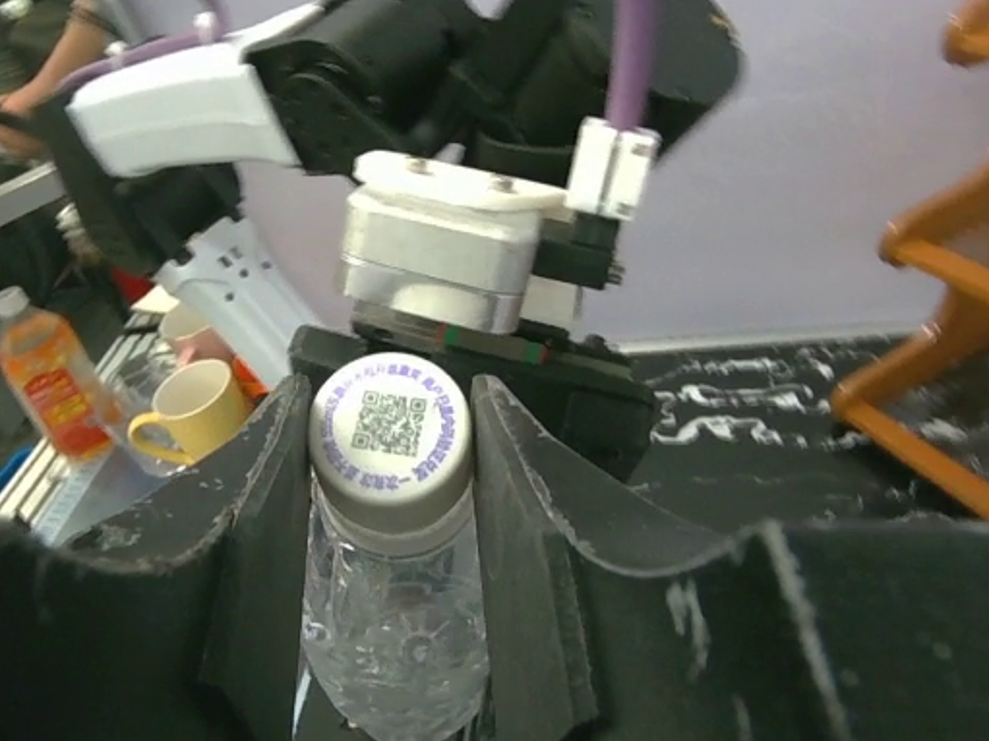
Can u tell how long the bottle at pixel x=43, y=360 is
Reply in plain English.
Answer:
Around 20.9 centimeters long.
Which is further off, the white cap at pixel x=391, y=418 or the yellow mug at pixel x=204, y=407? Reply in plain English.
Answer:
The yellow mug is further away.
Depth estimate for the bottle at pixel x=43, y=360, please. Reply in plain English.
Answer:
I'd say 80.1 centimeters.
